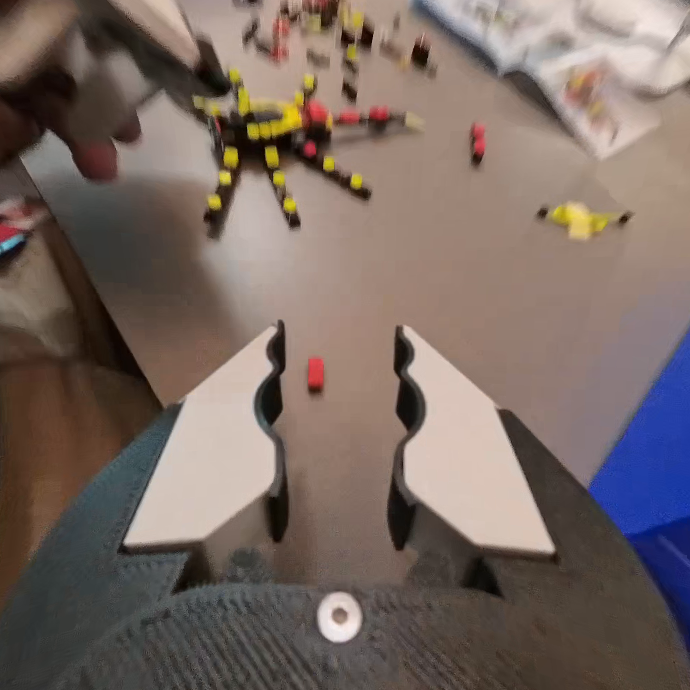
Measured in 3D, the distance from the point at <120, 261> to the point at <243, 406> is 7.0 inches.
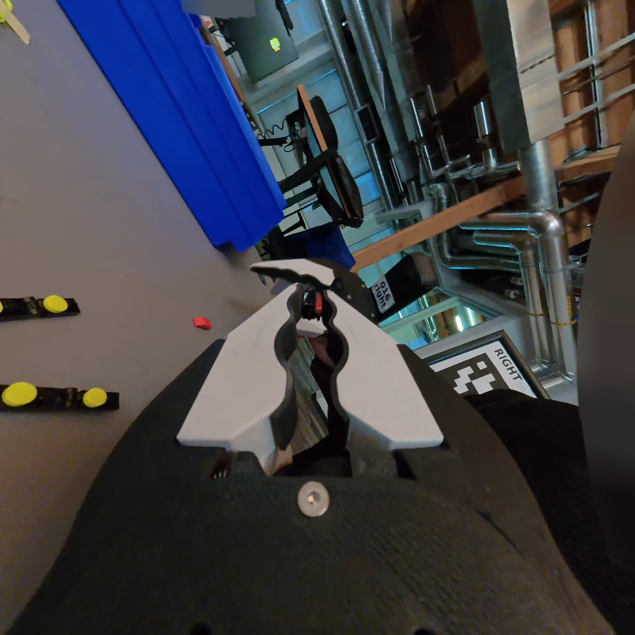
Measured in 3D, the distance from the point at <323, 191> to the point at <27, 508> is 94.6 inches.
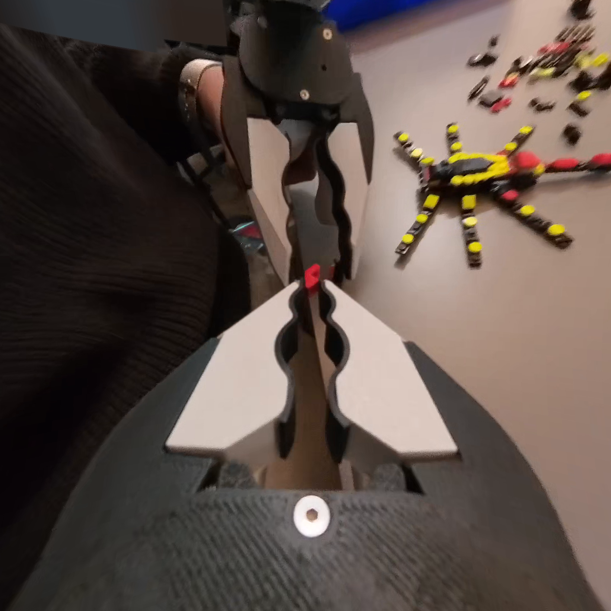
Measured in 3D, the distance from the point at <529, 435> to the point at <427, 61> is 16.0 inches.
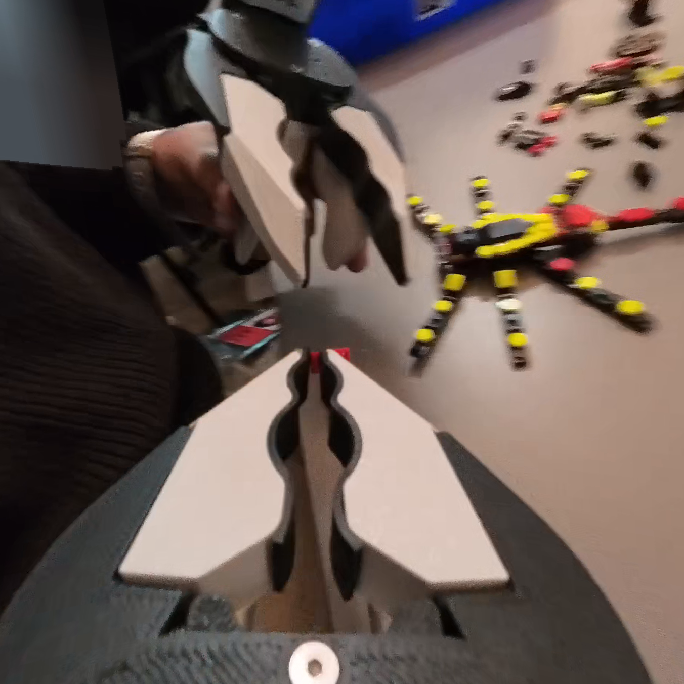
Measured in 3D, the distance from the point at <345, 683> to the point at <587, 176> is 12.7 inches.
